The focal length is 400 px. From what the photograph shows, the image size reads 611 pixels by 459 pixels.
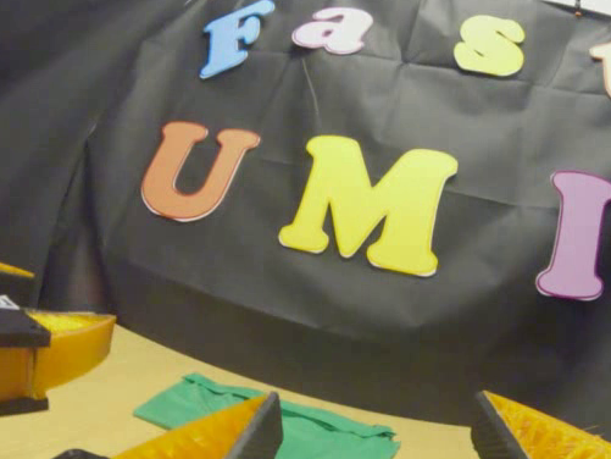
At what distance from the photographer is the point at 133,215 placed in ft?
3.198

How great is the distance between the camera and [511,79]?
830 millimetres

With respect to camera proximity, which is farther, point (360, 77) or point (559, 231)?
point (360, 77)

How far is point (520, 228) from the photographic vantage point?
708 mm

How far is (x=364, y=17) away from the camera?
1020 millimetres

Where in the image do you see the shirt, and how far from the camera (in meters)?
(332, 448), 0.533 meters

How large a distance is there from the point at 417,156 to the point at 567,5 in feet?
2.726

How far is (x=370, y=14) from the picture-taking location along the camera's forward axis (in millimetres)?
1024

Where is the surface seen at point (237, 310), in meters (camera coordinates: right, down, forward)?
(-0.155, 0.199, 0.833)

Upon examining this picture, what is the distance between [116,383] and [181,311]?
307 mm

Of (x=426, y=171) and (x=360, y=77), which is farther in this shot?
(x=360, y=77)

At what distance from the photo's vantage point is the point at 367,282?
0.782 m

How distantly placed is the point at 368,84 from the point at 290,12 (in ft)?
1.603

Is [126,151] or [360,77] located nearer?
[360,77]

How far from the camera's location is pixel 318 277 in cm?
81.0

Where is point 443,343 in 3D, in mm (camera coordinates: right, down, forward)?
(268, 263, 716)

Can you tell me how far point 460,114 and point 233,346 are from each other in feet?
2.659

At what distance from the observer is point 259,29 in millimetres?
1117
